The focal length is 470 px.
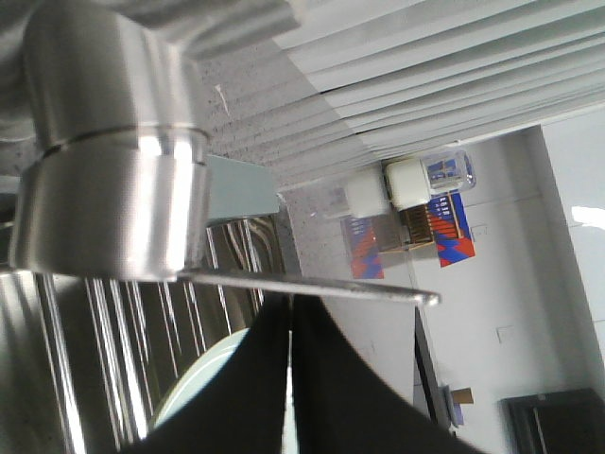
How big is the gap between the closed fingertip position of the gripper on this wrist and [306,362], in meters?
0.04

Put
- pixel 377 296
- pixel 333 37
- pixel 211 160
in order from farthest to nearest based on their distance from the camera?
pixel 333 37 → pixel 211 160 → pixel 377 296

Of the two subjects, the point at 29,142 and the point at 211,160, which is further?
the point at 211,160

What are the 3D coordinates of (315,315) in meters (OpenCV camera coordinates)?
(0.006, 0.023, 0.101)

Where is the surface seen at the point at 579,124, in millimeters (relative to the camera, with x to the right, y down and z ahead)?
(1299, -369, 2086)

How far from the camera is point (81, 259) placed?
0.10 m

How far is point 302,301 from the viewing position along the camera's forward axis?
0.11 metres

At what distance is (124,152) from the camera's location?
10.6 centimetres

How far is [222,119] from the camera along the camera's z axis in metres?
0.34

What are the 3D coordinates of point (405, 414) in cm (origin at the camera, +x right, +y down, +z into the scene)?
(1.7, 3.0, 6.7)

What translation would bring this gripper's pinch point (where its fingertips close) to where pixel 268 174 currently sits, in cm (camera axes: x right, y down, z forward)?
(-1.6, -5.8, 27.2)

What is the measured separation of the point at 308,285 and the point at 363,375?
1.13 inches

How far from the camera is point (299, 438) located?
0.340ft

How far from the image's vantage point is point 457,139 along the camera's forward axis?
1.81 meters

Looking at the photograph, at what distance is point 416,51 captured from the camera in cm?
61.9

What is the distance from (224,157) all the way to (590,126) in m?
2.27

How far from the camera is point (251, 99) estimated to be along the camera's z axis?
1.361 feet

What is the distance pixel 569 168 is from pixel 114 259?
2397mm

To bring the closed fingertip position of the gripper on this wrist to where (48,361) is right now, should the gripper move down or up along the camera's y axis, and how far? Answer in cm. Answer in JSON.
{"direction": "down", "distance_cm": 4.3}

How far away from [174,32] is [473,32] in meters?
0.57

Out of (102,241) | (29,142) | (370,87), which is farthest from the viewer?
(370,87)

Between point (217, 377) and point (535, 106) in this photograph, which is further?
point (535, 106)

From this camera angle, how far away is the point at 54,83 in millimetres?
115

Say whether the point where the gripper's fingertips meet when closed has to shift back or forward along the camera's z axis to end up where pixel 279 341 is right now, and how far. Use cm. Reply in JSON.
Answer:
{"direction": "back", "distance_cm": 3.0}

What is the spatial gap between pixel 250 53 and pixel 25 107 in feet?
1.10

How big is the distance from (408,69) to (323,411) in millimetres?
703
